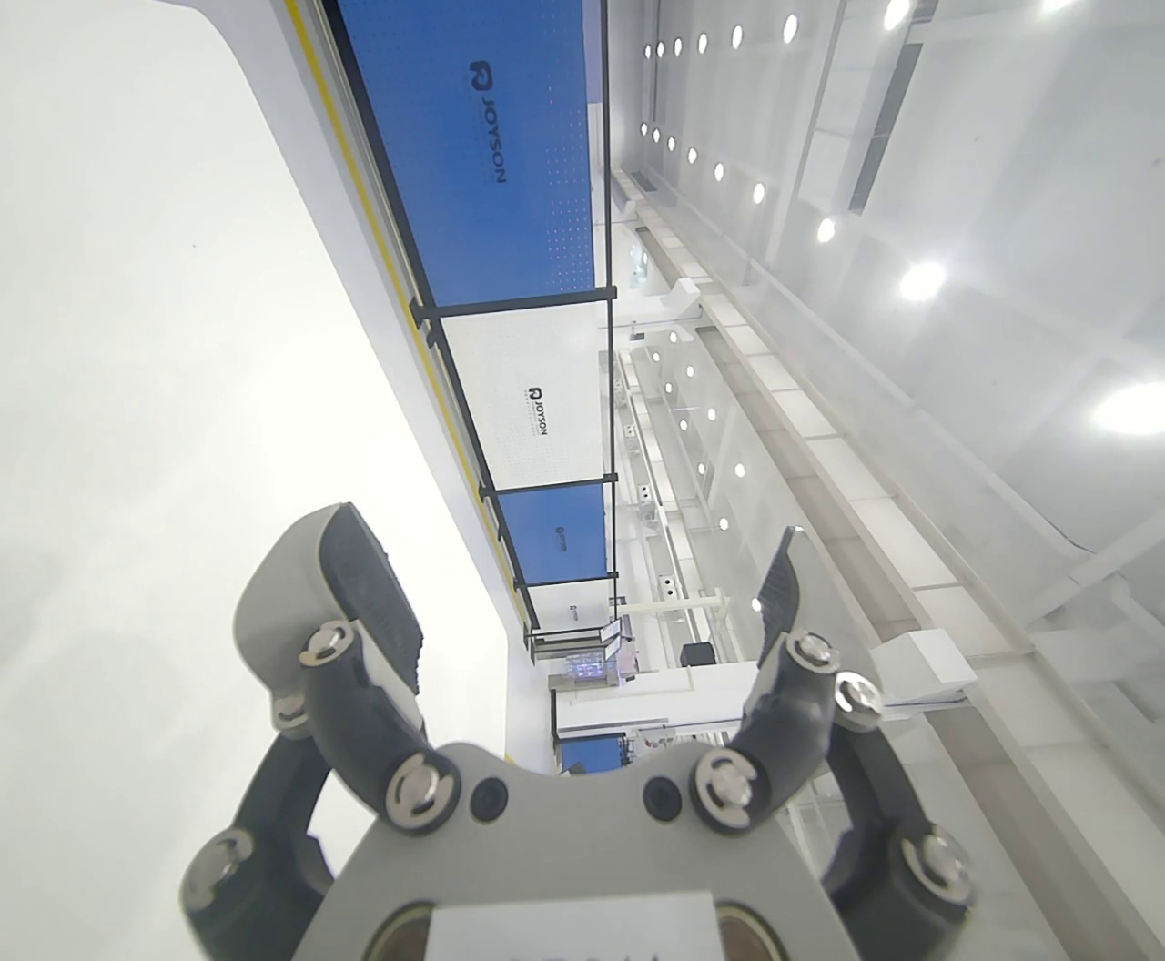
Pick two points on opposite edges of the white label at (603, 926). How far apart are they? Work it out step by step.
Real size: about 3.3 cm
Endpoints: (430, 926), (717, 926)
Size in pixels = 717 - 430 = 287 px
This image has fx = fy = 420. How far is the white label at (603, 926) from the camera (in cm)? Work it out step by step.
Depth = focal length * real size / size in pixels = 420 * 3.3 / 287 = 4.8 cm
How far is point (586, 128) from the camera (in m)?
1.71
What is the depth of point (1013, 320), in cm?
220.0
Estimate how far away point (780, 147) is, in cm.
369.5
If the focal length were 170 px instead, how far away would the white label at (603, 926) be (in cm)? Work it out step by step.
Depth = focal length * real size / size in pixels = 170 * 3.3 / 287 = 2.0 cm
